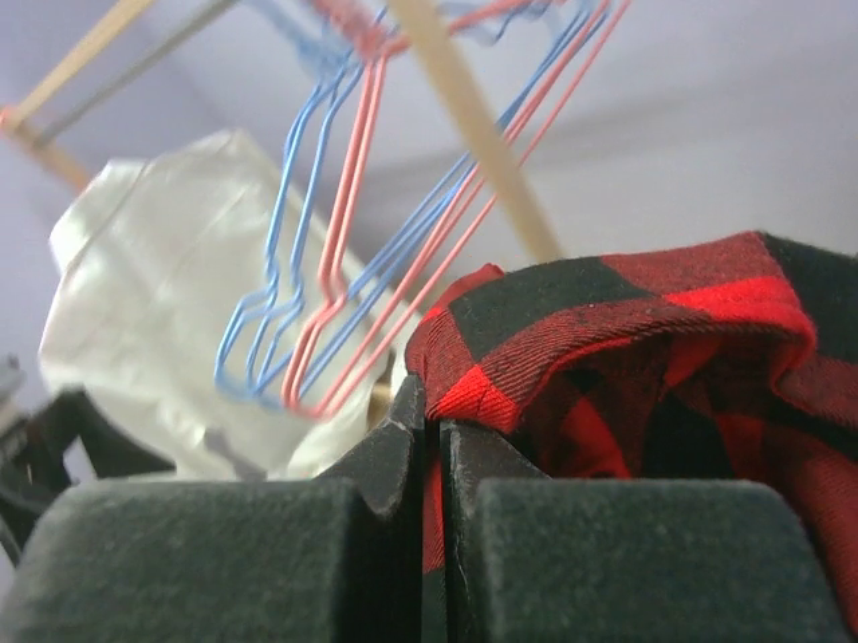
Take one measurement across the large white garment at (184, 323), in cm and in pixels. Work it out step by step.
Actual span ≈ 50.9 cm
Edge pixels: (109, 163), (253, 470)
Apparent span = sqrt((253 - 109)^2 + (470 - 163)^2) = 339 px
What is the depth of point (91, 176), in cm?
67.6
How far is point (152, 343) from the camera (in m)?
0.723
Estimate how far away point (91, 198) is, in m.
0.646
